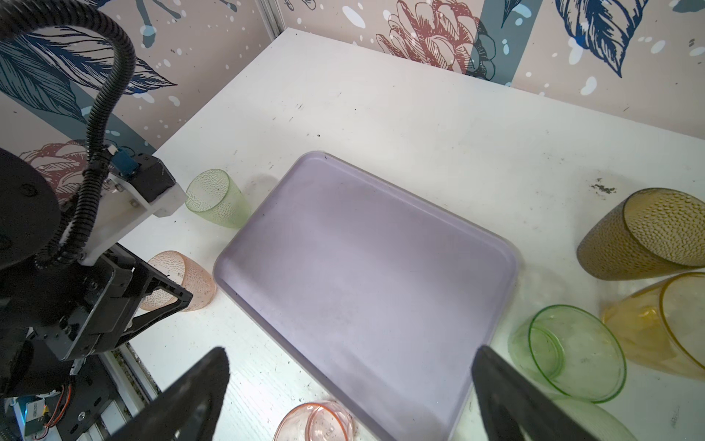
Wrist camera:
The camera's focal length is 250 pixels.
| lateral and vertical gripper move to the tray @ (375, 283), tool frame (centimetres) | right 4, then down 15 |
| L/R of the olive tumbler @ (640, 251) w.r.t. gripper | right |
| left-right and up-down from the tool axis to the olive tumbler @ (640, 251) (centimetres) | right 27, then down 4 |
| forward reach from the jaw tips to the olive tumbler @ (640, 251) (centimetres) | 13 |
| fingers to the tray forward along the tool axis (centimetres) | 21 |
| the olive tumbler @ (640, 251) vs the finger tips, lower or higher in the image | higher |
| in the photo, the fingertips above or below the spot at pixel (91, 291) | below |
